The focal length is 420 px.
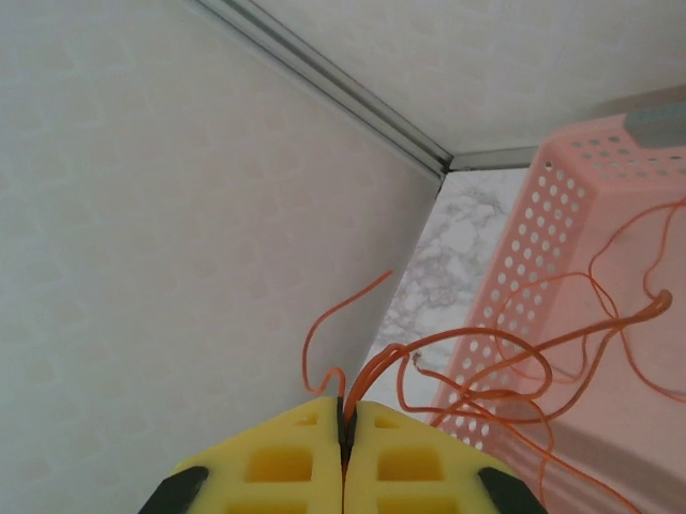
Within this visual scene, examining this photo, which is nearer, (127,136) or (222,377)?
(127,136)

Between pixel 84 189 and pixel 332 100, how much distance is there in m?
0.310

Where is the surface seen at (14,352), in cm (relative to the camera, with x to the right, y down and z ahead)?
(-33.3, 9.4, 42.5)

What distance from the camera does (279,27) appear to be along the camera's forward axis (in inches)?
18.88

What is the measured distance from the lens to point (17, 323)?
424 mm

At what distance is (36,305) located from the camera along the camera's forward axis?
429 millimetres

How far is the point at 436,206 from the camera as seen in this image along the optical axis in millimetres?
572

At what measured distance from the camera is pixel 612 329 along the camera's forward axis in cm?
32.0

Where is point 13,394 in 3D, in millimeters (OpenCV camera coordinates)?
(-338, 138, 429)

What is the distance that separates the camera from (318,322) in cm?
59.2

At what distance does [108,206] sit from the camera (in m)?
0.450

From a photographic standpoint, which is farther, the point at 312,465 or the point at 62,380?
the point at 62,380

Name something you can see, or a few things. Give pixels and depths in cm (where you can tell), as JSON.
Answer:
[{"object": "orange cable", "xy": [355, 297]}, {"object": "pink basket", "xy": [557, 214], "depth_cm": 36.5}]

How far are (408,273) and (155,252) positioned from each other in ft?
1.022

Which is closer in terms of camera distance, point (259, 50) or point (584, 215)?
point (584, 215)

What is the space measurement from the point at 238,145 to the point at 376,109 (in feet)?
0.619

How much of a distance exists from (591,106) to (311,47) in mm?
311

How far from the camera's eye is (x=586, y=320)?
1.117 ft
